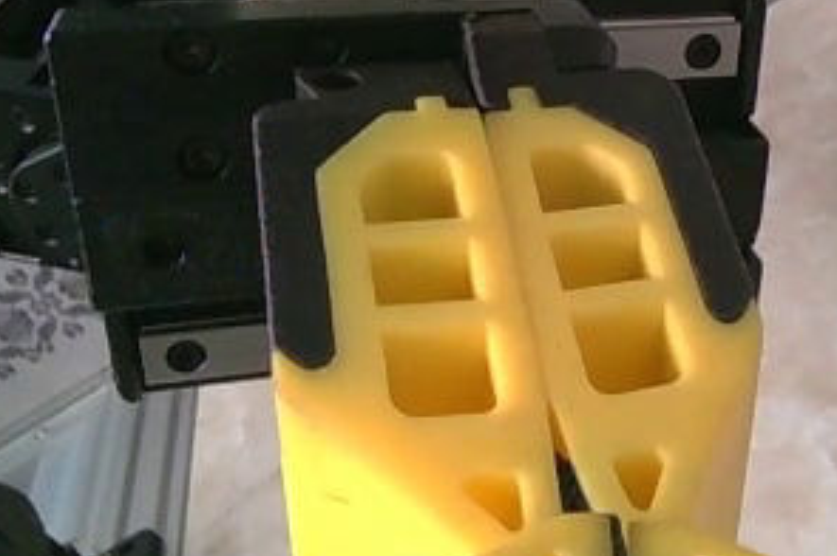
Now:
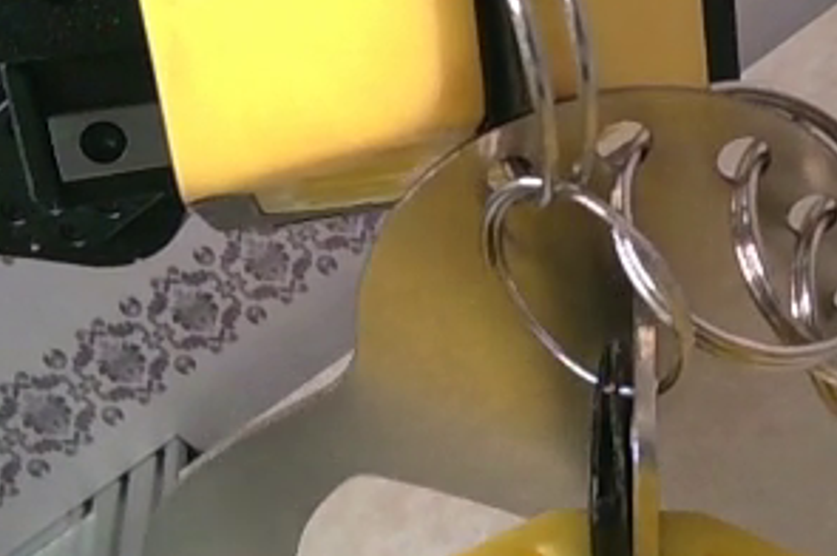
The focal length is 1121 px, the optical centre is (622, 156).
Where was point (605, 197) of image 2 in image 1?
moved
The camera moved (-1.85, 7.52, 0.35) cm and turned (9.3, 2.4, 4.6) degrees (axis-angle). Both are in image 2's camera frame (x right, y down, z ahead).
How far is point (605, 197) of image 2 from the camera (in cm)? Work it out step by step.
Same point in image 1: it moved, so can't triangulate
Depth by eye ≈ 9.1 cm
